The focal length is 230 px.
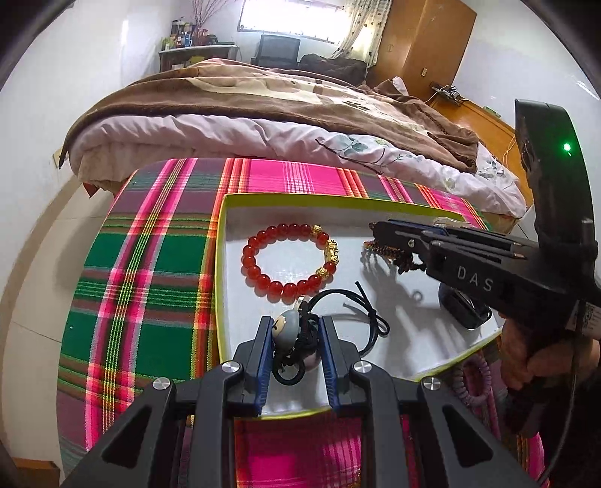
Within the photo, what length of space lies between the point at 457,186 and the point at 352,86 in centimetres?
145.5

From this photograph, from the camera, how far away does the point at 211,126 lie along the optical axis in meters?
0.43

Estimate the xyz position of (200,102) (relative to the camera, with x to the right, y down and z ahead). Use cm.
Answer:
(-26.3, -43.5, 47.3)

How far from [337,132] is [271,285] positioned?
538mm

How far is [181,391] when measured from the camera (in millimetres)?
68

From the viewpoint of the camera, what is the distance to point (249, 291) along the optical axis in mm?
154

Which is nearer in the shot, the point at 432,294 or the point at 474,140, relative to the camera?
the point at 432,294

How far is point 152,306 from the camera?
0.13 meters

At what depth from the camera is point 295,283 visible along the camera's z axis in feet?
0.54

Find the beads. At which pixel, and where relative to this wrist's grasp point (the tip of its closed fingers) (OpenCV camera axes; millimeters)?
(387, 255), offset (73, -40, 47)

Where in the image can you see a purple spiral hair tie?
[475, 379]

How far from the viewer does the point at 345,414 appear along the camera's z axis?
0.217 ft

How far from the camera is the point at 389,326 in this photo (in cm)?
15.8

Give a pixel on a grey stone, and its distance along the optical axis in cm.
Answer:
[285, 330], 11.0 cm

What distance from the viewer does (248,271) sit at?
0.516 ft

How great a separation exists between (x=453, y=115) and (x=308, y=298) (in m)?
2.16

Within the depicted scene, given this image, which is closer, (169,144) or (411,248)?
(411,248)

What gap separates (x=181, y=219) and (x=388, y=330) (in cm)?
19.1

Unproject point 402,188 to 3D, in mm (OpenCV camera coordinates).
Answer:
(154, -109, 302)

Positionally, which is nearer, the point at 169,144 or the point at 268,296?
the point at 268,296
